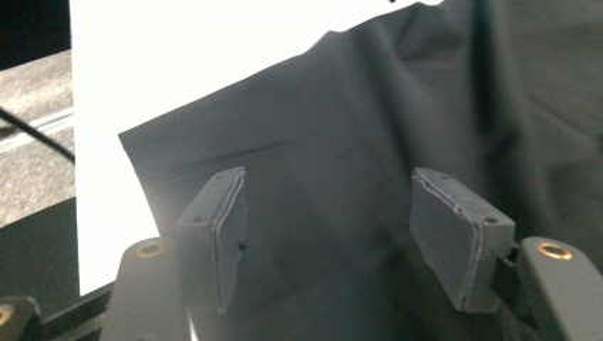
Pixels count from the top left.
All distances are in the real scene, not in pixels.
Q: What is the Euclidean distance between point (319, 54) and point (350, 297)?
A: 5.6in
Q: Where along the depth axis is point (511, 67), counting from the camera?
A: 6.9in
Q: I'd like the distance from the camera to point (319, 54).
A: 7.5in
Q: Are the camera and point (505, 218) less than 1in apart?
A: No
Q: Let me know the depth of point (144, 122).
A: 6.6in
Q: Which one is more in the foreground, point (350, 297) or point (95, 203)?
A: Point (350, 297)
Q: How far away does point (387, 61) sit from the point where this was shot?
A: 7.3in
Q: Work out how far point (95, 203) is from point (387, 61).
A: 6.8in
